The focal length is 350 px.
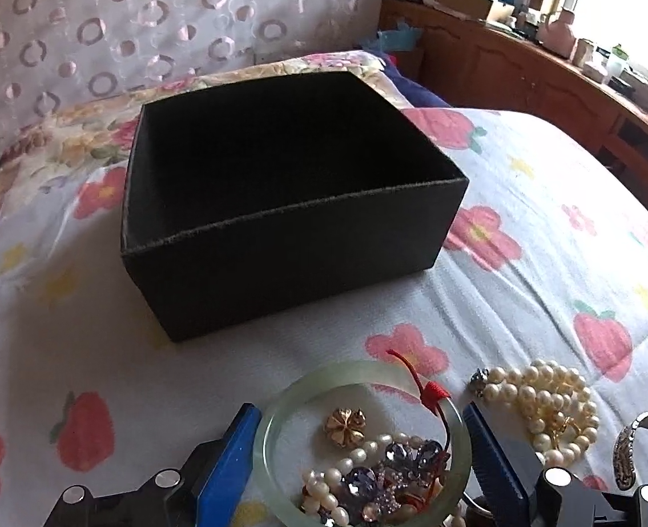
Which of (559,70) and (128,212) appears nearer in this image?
(128,212)

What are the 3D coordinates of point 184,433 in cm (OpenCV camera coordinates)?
(-5.5, 6.2, 11.4)

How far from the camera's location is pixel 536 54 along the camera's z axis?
3.368 ft

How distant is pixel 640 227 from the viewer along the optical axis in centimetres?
22.8

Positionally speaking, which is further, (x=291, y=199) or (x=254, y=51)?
(x=254, y=51)

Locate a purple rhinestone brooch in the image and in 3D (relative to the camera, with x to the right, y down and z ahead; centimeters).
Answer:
(393, 472), at (2.1, 6.4, 9.4)

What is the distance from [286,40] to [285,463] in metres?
2.078

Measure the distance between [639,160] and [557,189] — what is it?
1.060 m

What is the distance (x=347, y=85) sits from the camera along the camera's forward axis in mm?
196

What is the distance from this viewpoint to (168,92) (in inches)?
39.22

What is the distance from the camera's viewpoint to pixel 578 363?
13.8 cm

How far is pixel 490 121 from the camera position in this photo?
305 mm

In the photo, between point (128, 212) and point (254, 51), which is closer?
point (128, 212)

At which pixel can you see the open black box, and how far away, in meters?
(284, 249), 0.119 meters

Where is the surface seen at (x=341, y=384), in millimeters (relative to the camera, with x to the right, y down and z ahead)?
(6, 45, 127)

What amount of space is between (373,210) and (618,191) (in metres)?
0.320

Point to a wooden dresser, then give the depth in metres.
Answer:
(564, 95), 0.990 metres

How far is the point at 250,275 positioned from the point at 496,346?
112 mm

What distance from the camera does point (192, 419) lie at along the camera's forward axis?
0.119 metres

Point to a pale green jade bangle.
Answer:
[268, 480]

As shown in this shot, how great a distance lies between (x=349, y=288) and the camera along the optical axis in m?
0.153
